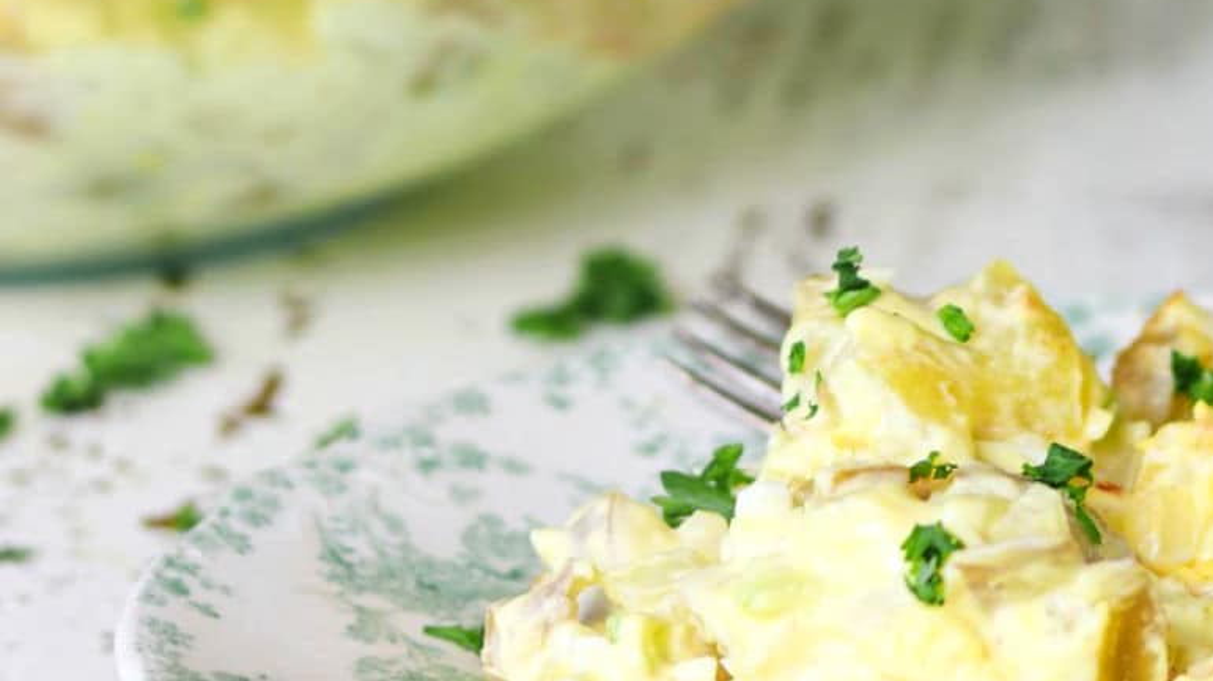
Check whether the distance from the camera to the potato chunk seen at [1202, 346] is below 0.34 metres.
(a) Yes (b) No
b
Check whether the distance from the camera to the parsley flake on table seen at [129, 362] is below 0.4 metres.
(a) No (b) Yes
a
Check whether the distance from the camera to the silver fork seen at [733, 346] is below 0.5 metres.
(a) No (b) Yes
a
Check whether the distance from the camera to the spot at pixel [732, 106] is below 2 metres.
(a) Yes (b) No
a
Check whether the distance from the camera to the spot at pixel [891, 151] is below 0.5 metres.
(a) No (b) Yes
a
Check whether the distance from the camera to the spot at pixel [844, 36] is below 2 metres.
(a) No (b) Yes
b
